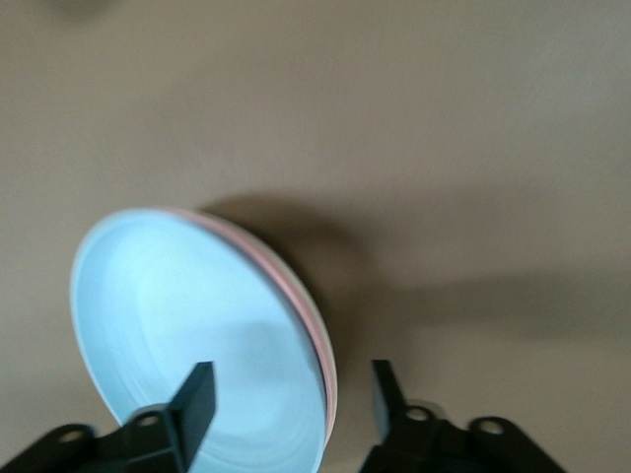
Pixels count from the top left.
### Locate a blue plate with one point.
(x=186, y=325)

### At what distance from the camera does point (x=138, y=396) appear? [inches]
9.8 inches

